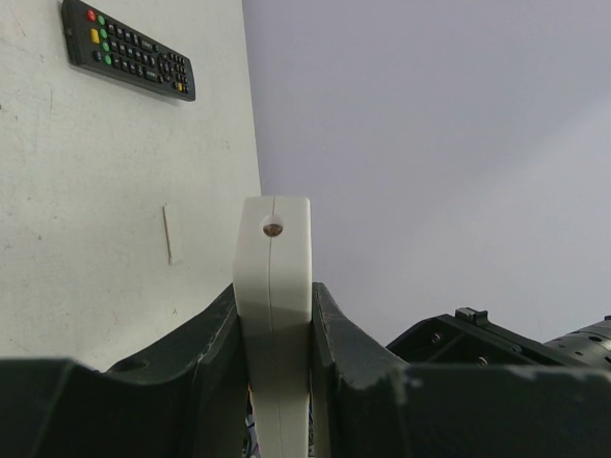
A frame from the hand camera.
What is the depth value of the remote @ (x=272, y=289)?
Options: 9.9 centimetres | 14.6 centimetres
9.9 centimetres
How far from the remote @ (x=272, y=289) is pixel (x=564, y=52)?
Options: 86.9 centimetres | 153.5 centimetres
86.9 centimetres
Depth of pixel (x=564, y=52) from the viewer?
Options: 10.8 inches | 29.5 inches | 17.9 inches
29.5 inches
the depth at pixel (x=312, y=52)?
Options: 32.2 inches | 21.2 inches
32.2 inches
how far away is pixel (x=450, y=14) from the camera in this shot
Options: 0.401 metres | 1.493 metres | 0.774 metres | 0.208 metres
0.774 metres
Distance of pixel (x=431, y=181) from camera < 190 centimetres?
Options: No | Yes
Yes
